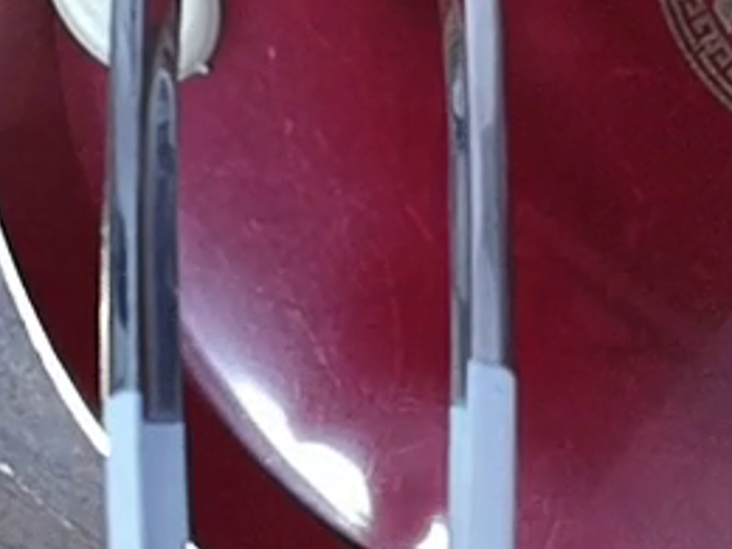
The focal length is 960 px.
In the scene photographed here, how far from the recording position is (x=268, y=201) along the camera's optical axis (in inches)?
6.40

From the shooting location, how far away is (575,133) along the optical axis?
159 millimetres

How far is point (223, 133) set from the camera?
0.160 meters

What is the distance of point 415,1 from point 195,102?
4.1cm

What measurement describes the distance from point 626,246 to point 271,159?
0.207ft

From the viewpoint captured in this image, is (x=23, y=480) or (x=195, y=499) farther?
(x=23, y=480)

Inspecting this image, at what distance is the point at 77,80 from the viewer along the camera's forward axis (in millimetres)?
159

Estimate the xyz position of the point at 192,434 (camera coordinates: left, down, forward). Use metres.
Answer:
(0.030, 0.028, 0.163)

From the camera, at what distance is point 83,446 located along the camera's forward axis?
17.7 centimetres

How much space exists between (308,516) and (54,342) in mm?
57

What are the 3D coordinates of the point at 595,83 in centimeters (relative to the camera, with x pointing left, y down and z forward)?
(-3.9, -3.2, 15.7)

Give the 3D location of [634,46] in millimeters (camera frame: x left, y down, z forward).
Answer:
(-46, -38, 155)

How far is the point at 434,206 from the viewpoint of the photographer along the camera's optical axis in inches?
6.39

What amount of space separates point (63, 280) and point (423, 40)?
0.072 metres

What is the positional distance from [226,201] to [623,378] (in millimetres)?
77

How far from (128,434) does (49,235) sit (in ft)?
0.256

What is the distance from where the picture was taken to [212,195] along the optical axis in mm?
162

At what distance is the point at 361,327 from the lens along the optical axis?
0.167m

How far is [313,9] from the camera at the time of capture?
0.156 meters
